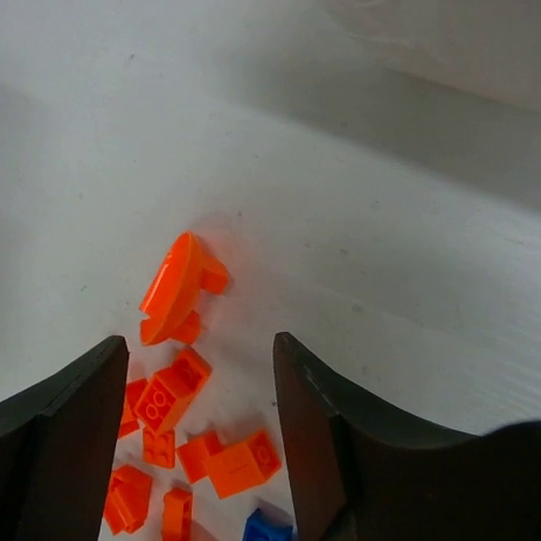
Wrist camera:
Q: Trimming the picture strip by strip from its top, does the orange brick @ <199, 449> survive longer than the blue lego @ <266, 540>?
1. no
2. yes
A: 1
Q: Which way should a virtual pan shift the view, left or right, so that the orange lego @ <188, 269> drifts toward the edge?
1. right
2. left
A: 1
